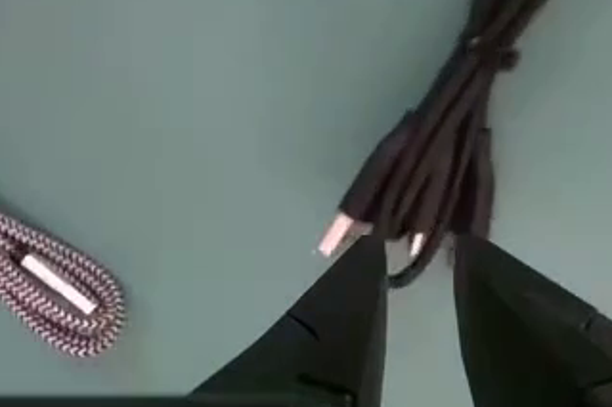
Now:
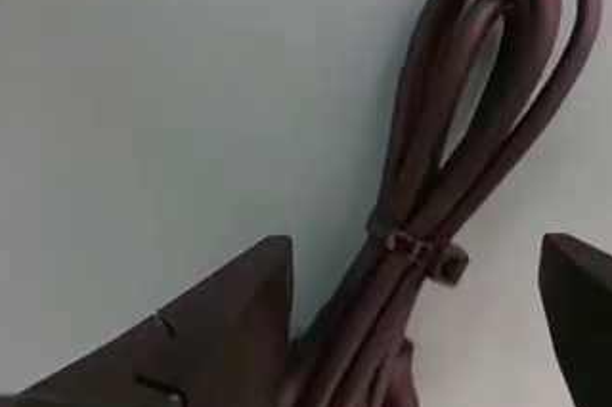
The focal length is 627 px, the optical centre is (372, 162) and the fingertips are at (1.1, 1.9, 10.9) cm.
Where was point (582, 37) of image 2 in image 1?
out of view
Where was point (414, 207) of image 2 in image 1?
[487, 21]
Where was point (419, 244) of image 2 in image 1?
[487, 46]
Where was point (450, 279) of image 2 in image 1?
[509, 67]
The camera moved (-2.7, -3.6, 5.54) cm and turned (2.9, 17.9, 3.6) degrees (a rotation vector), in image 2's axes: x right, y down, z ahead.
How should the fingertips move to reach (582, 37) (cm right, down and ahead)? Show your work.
Match in image 1: out of view, so can't triangulate
Estimated depth ≈ 10.3 cm
Right of the camera = (x - centre x) · depth / focal length = (582 - 372) · 10.3 / 627 = 3.4 cm
Down from the camera = (y - centre y) · depth / focal length = (37 - 162) · 10.3 / 627 = -2.1 cm
From the fingertips = (right, down, depth) - fingertips = (3.4, -2.1, 10.3) - (1.1, 1.9, 10.9) = (2.3, -4.0, -0.6) cm
Would closing now pinch that exact spot? no
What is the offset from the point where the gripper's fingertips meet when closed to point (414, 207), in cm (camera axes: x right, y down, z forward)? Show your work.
Match in image 1: (487, 21)
Lens distortion: small
Without the rotation = (487, 21) rotated by (-2.9, -17.9, -3.6) degrees = (281, 54)
Shift in y = 54 - 207 = -153 px
Pixels from centre = 54 - 162 = -108 px
Depth = (focal length · move down - pixels from centre · move ahead) / shift = (627 · (-3.6) - (-108) · 5.54) / (-153) = (-2257.2 - (-598.32)) / (-153) = -1658.88 / (-153) = 10.8 cm
Right of the camera = (x - centre x) · depth / focal length = (414 - 372) · 10.8 / 627 = 0.7 cm
Down from the camera = (y - centre y) · depth / focal length = (207 - 162) · 10.8 / 627 = 0.8 cm
From the fingertips = (right, down, depth) - fingertips = (0.7, 0.8, 10.8) - (1.1, 1.9, 10.9) = (-0.4, -1.1, -0.1) cm
Would closing now pinch that exact spot? maybe
